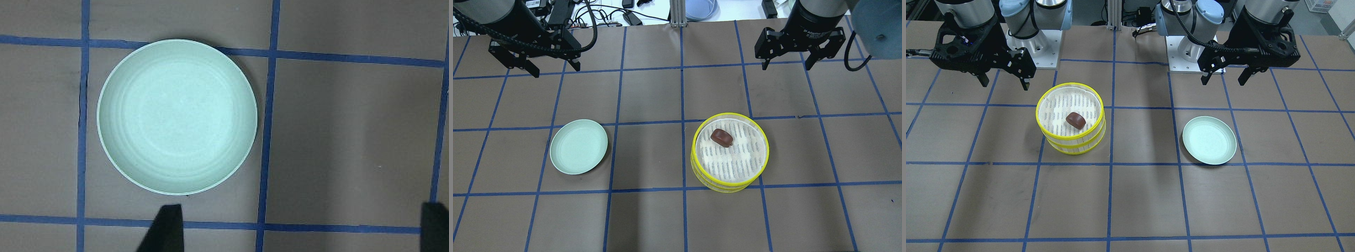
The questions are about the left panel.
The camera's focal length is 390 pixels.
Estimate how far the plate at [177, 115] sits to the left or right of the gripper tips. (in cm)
left by 13.3 cm
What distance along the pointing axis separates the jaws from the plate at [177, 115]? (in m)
0.352 m
